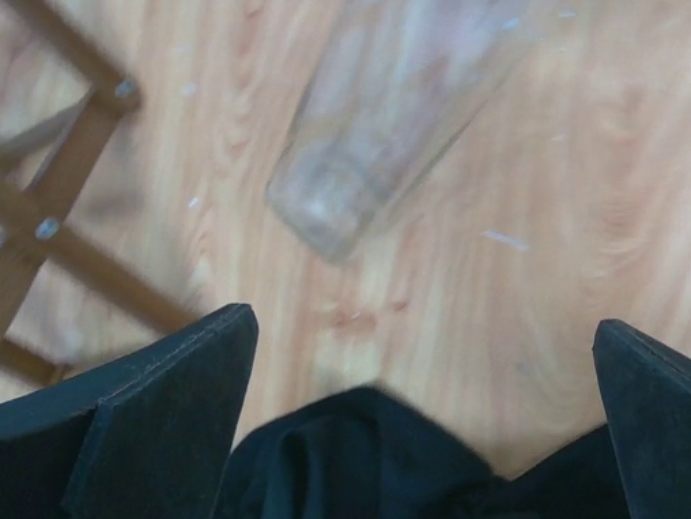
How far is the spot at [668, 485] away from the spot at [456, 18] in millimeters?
Roughly 234 millimeters.
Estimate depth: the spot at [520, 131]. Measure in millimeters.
About 266 millimeters from the camera.
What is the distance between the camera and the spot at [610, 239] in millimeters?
254 millimeters, roughly.
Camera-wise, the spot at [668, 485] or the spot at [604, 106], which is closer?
Closer: the spot at [668, 485]
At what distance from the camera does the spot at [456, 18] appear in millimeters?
I'd estimate 272 millimeters.
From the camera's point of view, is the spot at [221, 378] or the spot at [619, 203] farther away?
The spot at [619, 203] is further away.
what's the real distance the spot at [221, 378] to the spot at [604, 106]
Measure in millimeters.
Straight line: 205 millimeters.
